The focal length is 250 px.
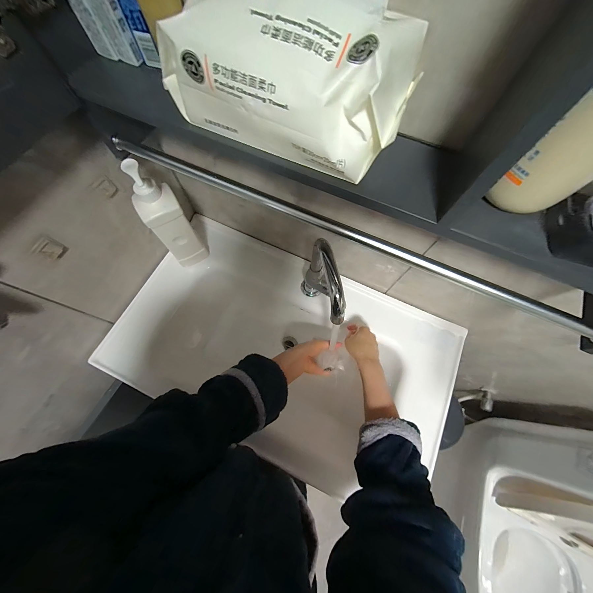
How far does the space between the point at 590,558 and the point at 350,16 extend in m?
1.49

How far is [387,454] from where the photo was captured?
1.115 feet

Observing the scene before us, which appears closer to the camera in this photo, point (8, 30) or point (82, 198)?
point (8, 30)

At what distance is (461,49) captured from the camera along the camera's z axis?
228 mm

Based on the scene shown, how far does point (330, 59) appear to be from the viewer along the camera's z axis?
198mm

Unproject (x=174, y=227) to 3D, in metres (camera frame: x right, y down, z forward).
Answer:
(-0.260, -0.147, 0.533)

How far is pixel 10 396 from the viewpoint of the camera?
0.46 m

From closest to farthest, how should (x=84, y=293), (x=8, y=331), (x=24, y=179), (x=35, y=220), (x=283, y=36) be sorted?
(x=283, y=36) < (x=24, y=179) < (x=35, y=220) < (x=8, y=331) < (x=84, y=293)

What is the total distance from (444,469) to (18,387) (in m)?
1.37

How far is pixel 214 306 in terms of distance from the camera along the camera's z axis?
2.332 feet

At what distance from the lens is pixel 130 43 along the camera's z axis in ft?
1.01

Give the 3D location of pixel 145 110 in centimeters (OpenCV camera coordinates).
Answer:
(-24.2, -29.9, 40.0)

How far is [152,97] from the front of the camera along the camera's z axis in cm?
39.4

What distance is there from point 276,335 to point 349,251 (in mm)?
325

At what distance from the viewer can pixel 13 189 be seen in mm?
324

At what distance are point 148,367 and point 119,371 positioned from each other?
0.06 meters

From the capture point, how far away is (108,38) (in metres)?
0.31

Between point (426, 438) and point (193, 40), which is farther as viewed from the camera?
point (426, 438)

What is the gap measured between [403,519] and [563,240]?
335mm

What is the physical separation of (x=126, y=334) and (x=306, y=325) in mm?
458

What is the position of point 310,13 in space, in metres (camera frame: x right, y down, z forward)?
(0.011, -0.217, 0.191)

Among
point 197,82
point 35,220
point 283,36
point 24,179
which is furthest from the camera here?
point 35,220
